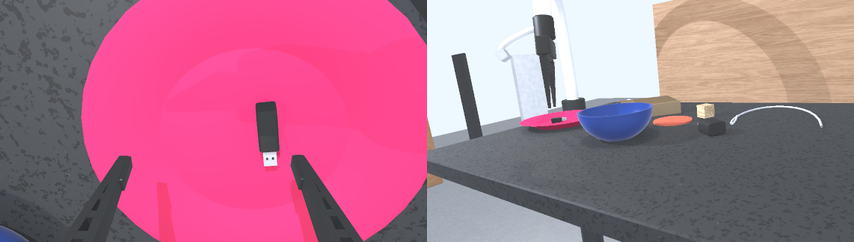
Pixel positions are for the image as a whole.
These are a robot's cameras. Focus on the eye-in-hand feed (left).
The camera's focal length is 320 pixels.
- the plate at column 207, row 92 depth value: 7.4 in.
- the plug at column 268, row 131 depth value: 7.1 in.
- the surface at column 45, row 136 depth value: 8.6 in.
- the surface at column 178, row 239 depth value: 9.1 in.
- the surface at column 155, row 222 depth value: 8.9 in.
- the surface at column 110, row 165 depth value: 8.1 in.
